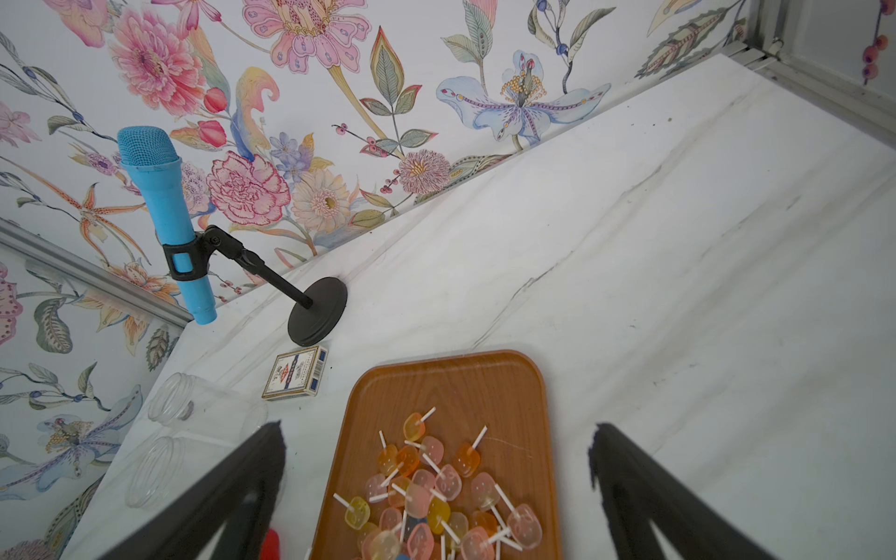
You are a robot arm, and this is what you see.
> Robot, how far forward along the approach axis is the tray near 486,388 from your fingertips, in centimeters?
about 15.7 centimeters
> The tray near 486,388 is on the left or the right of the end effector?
right
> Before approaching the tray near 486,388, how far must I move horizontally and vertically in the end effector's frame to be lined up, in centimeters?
4.5 centimeters right, 14.0 centimeters down
